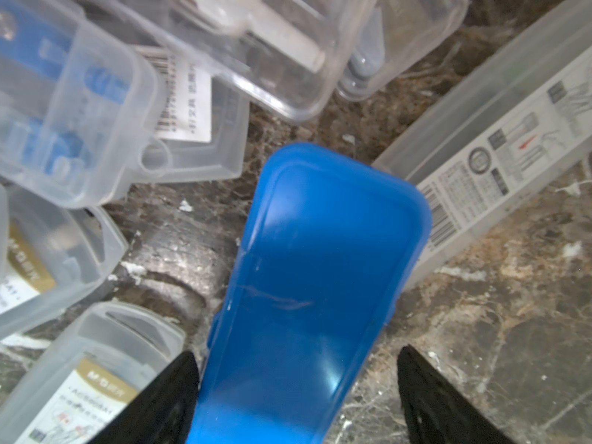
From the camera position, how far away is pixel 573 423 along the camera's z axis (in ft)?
0.435

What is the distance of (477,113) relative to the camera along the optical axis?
0.260ft

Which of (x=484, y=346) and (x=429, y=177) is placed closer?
(x=429, y=177)

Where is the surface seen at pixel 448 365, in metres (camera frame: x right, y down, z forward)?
(0.075, 0.065, 0.121)

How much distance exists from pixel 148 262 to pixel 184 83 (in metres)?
0.070

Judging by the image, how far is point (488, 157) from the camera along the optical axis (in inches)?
3.23

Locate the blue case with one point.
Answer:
(326, 249)

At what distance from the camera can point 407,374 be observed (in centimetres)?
8.6

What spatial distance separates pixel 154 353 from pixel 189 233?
0.044 metres

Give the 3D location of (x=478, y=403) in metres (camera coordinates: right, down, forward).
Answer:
(0.093, 0.086, 0.127)

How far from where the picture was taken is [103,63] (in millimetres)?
61

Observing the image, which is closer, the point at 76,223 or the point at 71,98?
the point at 71,98

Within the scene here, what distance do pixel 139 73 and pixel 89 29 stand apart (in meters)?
0.013

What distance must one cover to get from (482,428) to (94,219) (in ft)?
0.418

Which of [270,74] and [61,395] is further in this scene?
[61,395]

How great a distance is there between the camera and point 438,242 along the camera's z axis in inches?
3.44

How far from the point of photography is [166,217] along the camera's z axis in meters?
0.101

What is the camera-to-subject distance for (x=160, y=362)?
95 mm
